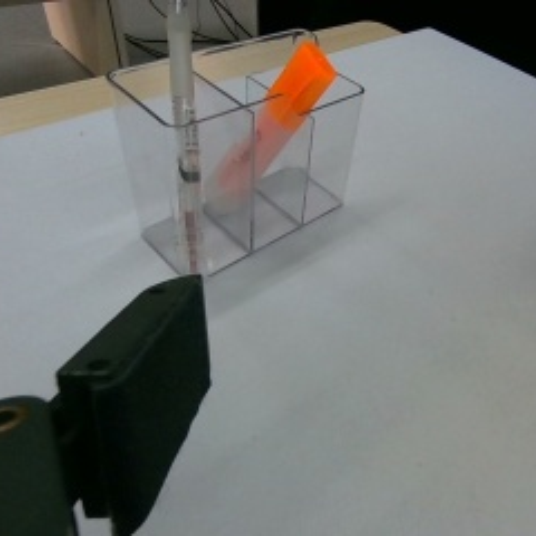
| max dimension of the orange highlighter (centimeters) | 9 |
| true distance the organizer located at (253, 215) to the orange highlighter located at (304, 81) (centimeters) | 8 |
